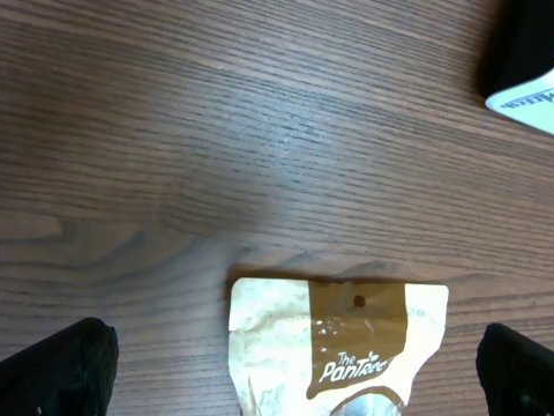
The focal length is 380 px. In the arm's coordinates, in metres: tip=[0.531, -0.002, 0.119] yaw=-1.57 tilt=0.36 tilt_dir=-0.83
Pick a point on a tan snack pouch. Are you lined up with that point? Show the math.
Tan snack pouch: at (335, 341)
Spot straight below the gripper: (231, 223)
Gap right in the picture: about 0.051 m
Gap up in the picture: about -0.062 m
Picture right, in the arm's axes = (cos(yaw), sin(yaw)) = (cos(-1.57), sin(-1.57)) = (0.001, -1.000)
Picture up, in the arm's axes = (-sin(yaw), cos(yaw)) = (1.000, 0.001)
Move = gap right * picture right + gap up * picture up = 0.051 * (0.001, -1.000) + (-0.062) * (1.000, 0.001) = (-0.062, -0.051) m
Goal = tip + move = (0.531, -0.002) + (-0.062, -0.051) = (0.469, -0.053) m
Length of the move = sqrt((-0.062)^2 + (-0.051)^2) = 0.080 m
Lined up (within 0.02 m)? 0.080 >= 0.02, so no
